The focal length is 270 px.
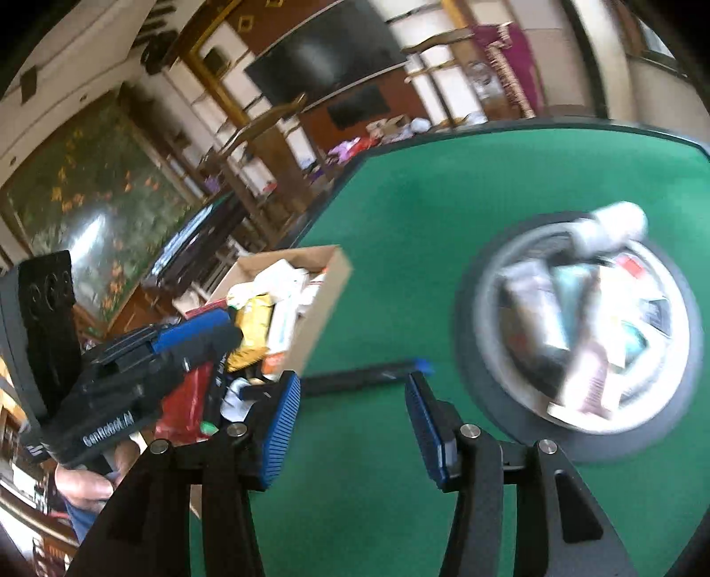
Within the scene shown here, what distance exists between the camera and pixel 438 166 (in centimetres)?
37.5

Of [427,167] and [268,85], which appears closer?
[427,167]

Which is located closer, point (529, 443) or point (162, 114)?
point (529, 443)

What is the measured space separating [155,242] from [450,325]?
3105 mm

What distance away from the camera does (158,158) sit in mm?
2153

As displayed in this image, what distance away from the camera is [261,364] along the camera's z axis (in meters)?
0.240

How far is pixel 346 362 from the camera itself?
229 mm

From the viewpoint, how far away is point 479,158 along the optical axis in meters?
0.334

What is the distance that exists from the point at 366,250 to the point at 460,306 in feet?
0.487

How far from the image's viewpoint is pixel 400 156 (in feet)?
1.548

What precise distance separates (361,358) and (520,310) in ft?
0.433

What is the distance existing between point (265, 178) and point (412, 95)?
1.773 meters

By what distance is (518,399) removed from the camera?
5.45 inches

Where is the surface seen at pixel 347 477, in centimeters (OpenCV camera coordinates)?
(-0.2, 11.7, 16.3)

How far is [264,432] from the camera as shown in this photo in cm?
7.8

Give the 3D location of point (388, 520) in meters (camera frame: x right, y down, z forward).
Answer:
(0.023, 0.131, 0.131)

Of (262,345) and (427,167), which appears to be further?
(427,167)

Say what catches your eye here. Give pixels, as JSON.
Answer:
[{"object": "white bottle", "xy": [617, 224]}, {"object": "round silver tray", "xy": [684, 311]}]
